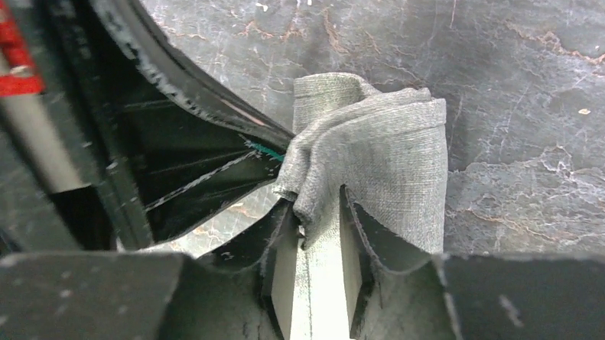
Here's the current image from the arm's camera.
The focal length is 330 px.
Do we move right or left to line up with the cloth seen at (368, 144)?
(A) right
(B) left
(A) right
what's the forward distance to the cloth seen at (368, 144) from the fingertips along the gripper's axis
1.3 cm
